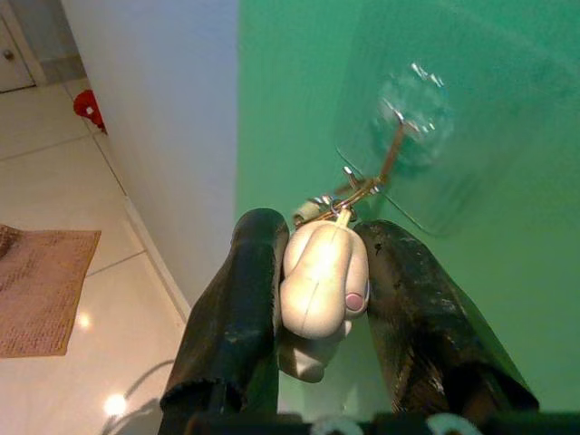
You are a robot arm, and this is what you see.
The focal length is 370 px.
Measure the straight-line distance from the keys at (325, 284) to the surface at (38, 264).
A. 107.7 cm B. 23.1 cm C. 232.4 cm D. 49.9 cm
A
What distance separates the keys at (325, 284) from the camera?
A. 3.5 cm B. 7.7 cm
B
What's the depth of the surface at (198, 51) in this frame?
A. 14.5 cm B. 49.0 cm C. 32.7 cm D. 21.8 cm
D
Identify whichever of the surface at (15, 410) and the surface at (408, 140) lies farther from the camera.
A. the surface at (15, 410) B. the surface at (408, 140)
A
Distance from camera: which is greater, the surface at (38, 264) or the surface at (304, 138)?
A. the surface at (38, 264) B. the surface at (304, 138)
A
